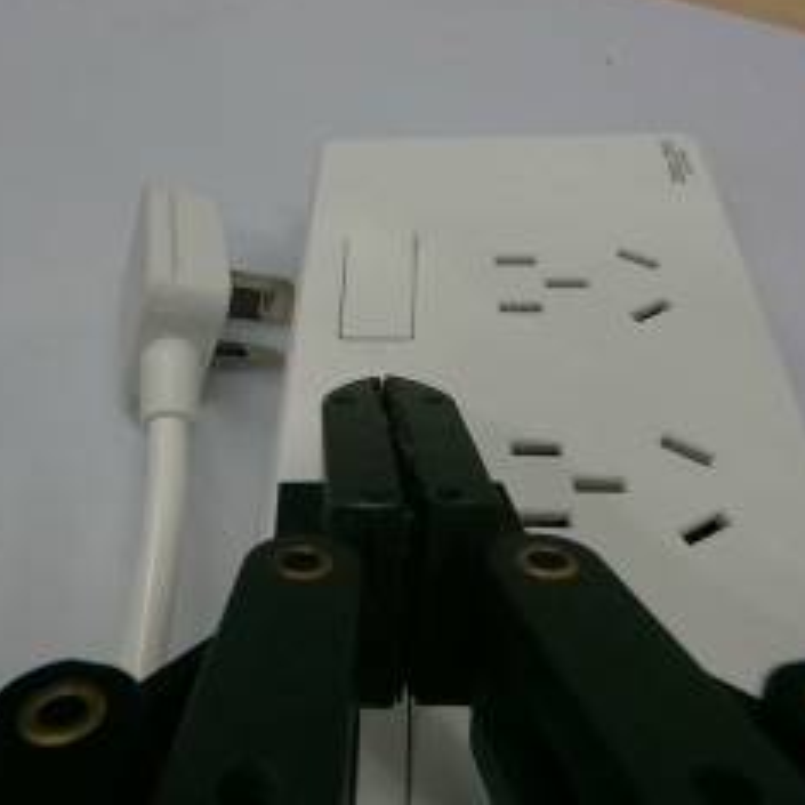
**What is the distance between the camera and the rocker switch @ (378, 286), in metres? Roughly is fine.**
I'd estimate 0.14 metres.

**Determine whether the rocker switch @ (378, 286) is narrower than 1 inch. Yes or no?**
yes

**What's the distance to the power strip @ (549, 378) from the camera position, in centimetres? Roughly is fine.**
Roughly 13 centimetres.

